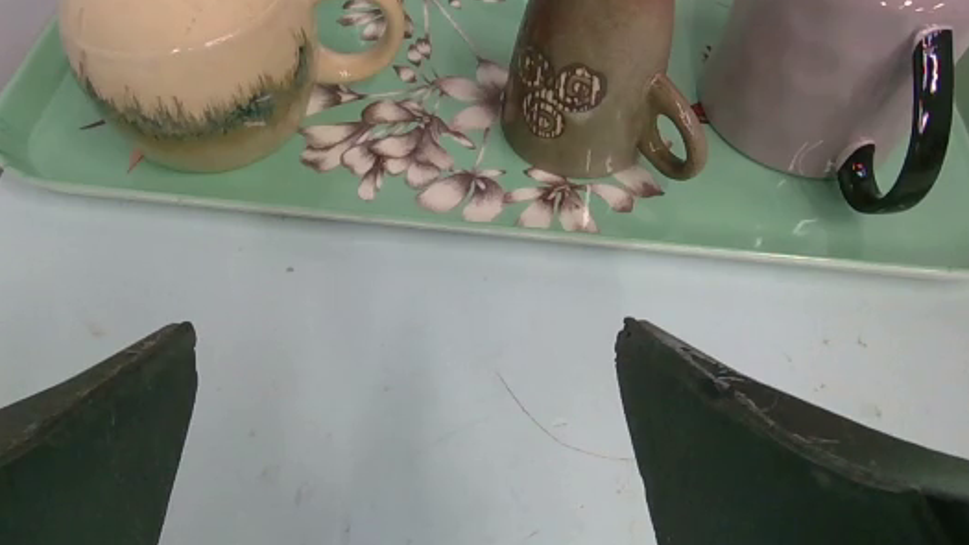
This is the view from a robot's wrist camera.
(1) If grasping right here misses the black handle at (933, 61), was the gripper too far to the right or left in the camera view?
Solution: left
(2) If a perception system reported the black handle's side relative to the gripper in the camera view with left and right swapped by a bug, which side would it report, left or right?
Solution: left
